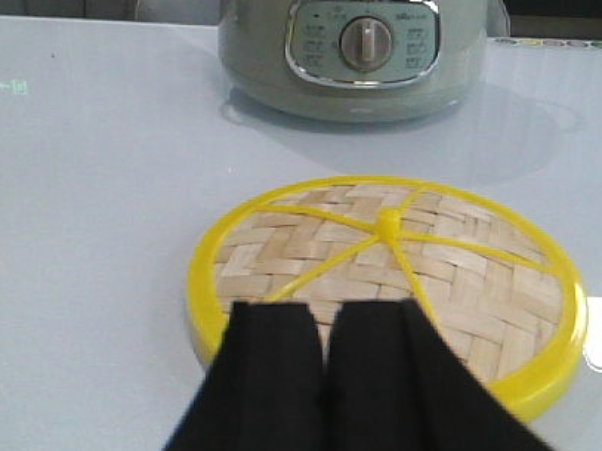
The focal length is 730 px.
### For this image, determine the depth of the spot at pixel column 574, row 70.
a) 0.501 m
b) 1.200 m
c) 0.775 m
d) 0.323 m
c

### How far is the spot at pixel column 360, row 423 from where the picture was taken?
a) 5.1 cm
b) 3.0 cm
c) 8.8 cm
c

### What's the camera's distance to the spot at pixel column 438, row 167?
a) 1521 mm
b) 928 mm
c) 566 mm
c

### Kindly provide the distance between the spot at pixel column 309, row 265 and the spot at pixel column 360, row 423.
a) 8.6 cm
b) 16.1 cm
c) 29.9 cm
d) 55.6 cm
c

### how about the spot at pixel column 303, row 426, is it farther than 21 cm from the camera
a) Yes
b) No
b

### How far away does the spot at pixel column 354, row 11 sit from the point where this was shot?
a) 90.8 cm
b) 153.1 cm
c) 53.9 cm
c

